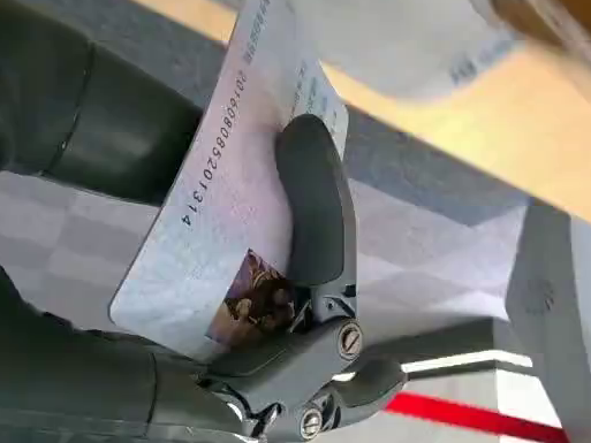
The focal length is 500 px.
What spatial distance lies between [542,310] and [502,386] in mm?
2122

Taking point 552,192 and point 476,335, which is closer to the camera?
point 552,192

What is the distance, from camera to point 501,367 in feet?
9.991

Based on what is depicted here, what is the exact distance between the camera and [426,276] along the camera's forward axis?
2602 mm

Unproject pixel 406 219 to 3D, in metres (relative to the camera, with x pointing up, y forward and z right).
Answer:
(0.008, 2.020, 0.452)

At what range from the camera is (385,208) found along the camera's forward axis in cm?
195.5

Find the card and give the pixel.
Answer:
[221, 208]

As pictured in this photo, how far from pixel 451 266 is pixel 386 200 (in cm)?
75.8

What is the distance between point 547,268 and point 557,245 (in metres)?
0.060

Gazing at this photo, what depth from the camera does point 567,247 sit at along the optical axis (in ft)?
3.788

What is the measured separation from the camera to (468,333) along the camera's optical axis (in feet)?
10.802

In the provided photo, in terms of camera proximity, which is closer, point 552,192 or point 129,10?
point 552,192

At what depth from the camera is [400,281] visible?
2.684 meters

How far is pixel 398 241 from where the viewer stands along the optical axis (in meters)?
2.212

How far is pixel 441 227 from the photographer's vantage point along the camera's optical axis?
80.69 inches

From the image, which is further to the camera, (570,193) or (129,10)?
(129,10)

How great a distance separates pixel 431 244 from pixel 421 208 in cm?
34.6

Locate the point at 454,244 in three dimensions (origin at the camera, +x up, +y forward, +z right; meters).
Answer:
(-0.104, 2.195, 0.710)
